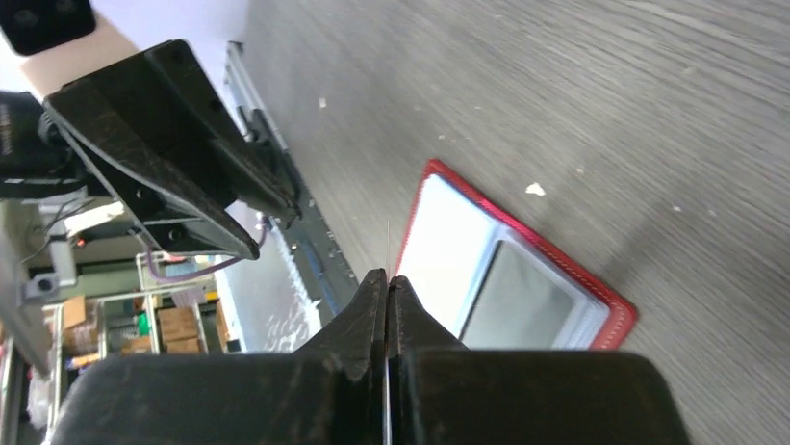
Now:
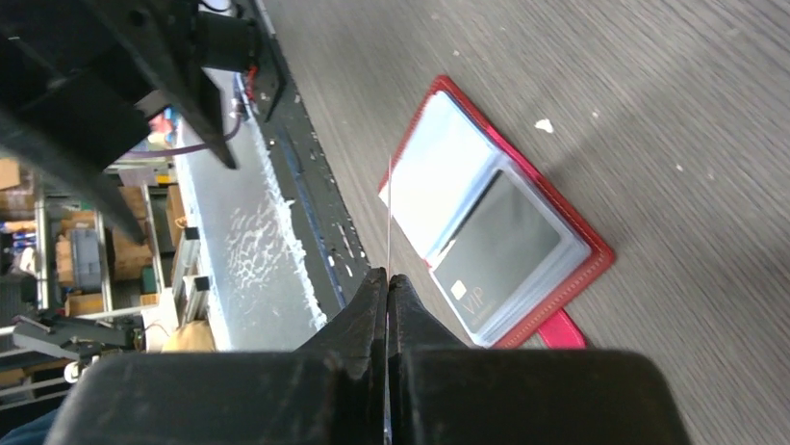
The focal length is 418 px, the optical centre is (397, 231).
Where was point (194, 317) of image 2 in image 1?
hidden
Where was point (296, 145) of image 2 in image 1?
[316, 247]
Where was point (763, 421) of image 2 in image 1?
out of view
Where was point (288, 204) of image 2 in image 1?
[315, 305]
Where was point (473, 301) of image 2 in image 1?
hidden
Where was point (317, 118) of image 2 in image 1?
[330, 218]
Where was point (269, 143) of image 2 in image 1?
[292, 247]
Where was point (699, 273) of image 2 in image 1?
[732, 318]
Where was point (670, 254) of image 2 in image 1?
[694, 302]
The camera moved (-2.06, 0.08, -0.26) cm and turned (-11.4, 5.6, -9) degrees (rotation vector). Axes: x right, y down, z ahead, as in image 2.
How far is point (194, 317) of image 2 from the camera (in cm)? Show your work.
In image 1: hidden, so can't triangulate
Estimated depth: about 86.4 cm
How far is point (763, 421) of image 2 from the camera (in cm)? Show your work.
In image 1: out of view, so can't triangulate
Estimated depth: about 15.4 cm
